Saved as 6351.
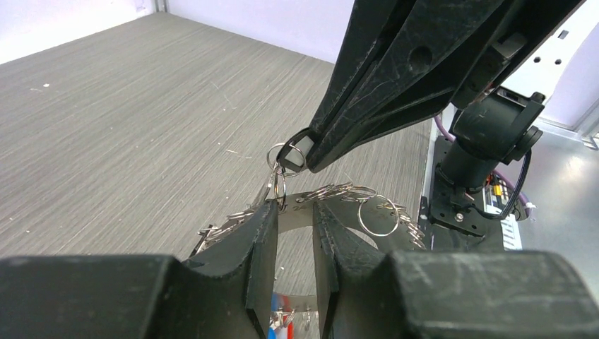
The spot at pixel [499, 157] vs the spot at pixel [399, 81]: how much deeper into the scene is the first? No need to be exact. Close to 244 millimeters.
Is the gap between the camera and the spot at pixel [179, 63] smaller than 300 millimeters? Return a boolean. false
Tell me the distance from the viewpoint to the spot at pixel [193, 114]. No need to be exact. I'd estimate 482 millimeters.
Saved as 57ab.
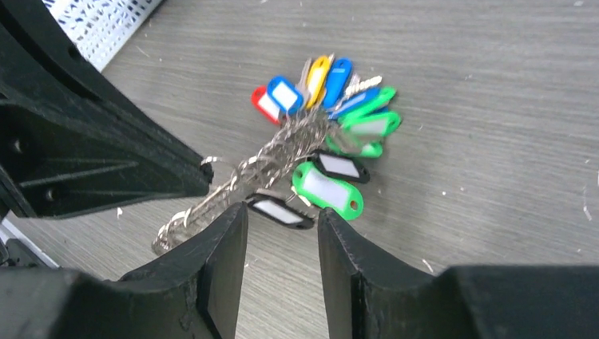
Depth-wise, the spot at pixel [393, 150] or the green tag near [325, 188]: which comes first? The green tag near [325, 188].
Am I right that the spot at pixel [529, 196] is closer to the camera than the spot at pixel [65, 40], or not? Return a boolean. false
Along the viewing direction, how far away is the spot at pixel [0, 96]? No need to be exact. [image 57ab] Around 125 millimeters.
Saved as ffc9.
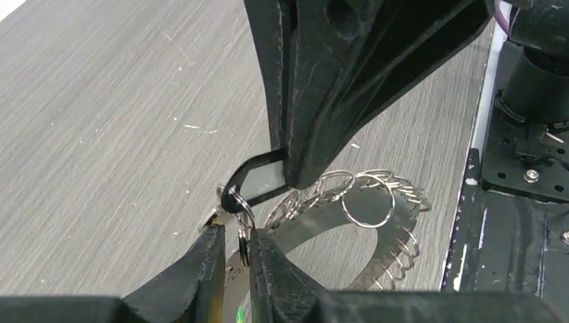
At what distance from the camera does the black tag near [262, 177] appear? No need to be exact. 135 millimeters or so.
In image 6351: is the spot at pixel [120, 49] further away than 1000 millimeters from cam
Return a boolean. false
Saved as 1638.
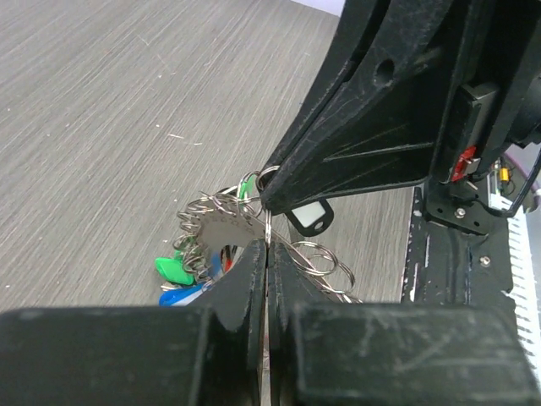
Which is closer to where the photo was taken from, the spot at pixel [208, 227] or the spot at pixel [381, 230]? Pretty sure it's the spot at pixel [208, 227].
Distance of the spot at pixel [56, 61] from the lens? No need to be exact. I'd say 439 millimeters.
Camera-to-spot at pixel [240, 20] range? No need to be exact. The camera is 560 millimeters from the spot at pixel [240, 20].
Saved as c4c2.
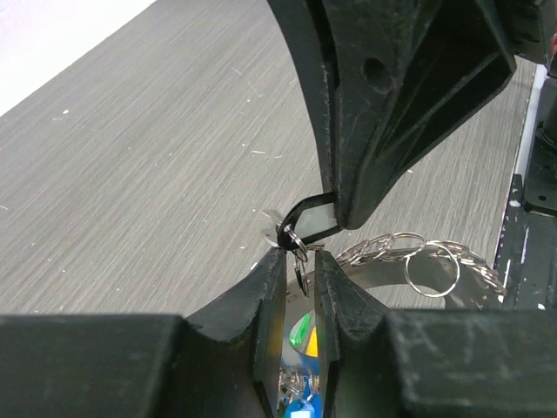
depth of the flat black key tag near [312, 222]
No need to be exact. It's about 139 millimeters away.
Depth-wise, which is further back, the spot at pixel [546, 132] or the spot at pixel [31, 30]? It would be the spot at pixel [31, 30].
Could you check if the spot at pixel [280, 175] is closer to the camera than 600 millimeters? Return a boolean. true
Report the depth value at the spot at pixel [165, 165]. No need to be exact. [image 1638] Estimated at 371 millimeters.
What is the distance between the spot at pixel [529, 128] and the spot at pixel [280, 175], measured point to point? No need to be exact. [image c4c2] I get 274 millimeters.
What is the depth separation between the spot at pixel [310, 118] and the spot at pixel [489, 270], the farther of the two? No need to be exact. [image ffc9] The spot at pixel [489, 270] sits 192 millimeters further back.
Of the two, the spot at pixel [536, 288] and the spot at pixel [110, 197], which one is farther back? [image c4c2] The spot at pixel [110, 197] sits farther back.
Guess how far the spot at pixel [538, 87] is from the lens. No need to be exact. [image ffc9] 351 millimeters, roughly.
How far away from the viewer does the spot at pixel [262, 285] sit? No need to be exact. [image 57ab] It's roughly 288 millimeters from the lens.
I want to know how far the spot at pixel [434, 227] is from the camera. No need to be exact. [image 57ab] It's about 239 millimeters away.
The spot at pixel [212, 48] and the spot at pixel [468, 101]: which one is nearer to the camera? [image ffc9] Closer: the spot at pixel [468, 101]
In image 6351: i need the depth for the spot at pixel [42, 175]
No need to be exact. The spot at pixel [42, 175] sits about 354 millimeters away.
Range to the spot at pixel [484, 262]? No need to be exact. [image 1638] That's 354 millimeters.
